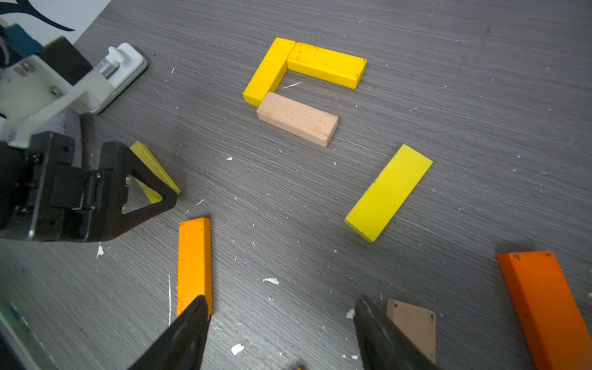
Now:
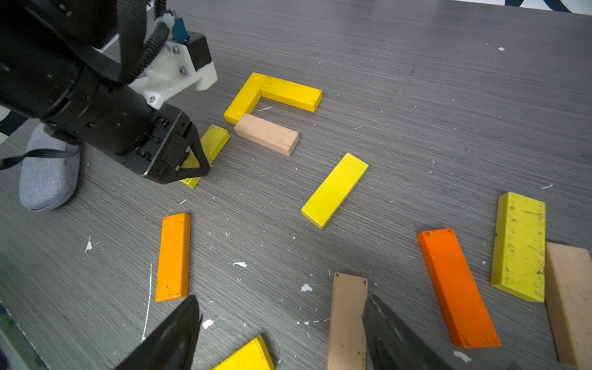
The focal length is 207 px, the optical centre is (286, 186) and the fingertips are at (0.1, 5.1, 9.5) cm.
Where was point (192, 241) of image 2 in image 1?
[214, 250]
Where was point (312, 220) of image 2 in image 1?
[358, 231]
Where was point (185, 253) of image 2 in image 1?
[206, 267]
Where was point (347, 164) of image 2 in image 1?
[404, 160]
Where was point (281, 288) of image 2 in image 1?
[322, 313]
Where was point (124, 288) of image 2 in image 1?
[141, 301]
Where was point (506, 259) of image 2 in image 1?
out of view
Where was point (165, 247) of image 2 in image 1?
[184, 258]
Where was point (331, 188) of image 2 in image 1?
[384, 192]
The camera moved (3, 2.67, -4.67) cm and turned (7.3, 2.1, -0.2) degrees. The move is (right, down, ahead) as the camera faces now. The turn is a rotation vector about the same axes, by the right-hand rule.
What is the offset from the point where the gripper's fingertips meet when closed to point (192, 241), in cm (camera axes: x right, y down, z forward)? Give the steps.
Match in image 1: (214, 250)
Lens distortion: small
Corrected for the turn = (214, 250) rotated by (-7.3, -2.1, 0.2) degrees = (201, 281)
Disparity in y = 281 - 241 = 40 px
Pixels from centre = 281 - 186 = 95 px
Depth = (focal length · move down - pixels from centre · move ahead) / disparity = (207 · 2.67 - 95 · (-4.67)) / 40 = (552.69 - (-443.65)) / 40 = 996.34 / 40 = 24.9 cm
Right of the camera ≈ -11.2 cm
Down from the camera ≈ 6.1 cm
From the fingertips = (right, down, depth) - fingertips = (-11.2, 6.1, 24.9) - (0.1, 5.1, 9.5) = (-11.3, 1.0, 15.4) cm
Between the fingers? no
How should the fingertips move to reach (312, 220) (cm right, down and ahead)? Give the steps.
Match in image 1: (358, 231)
Lens distortion: small
Corrected for the turn = (358, 231) rotated by (-7.3, -2.1, 0.2) degrees = (352, 259)
Disparity in x = 352 - 312 = 40 px
Pixels from centre = 352 - 286 = 66 px
Depth = (focal length · move right - pixels from centre · move ahead) / disparity = (207 · 3 - 66 · (-4.67)) / 40 = (621 - (-308.22)) / 40 = 929.22 / 40 = 23.2 cm
Right of the camera ≈ 2.9 cm
Down from the camera ≈ 3.6 cm
From the fingertips = (right, down, depth) - fingertips = (2.9, 3.6, 23.2) - (0.1, 5.1, 9.5) = (2.8, -1.5, 13.7) cm
Between the fingers? no
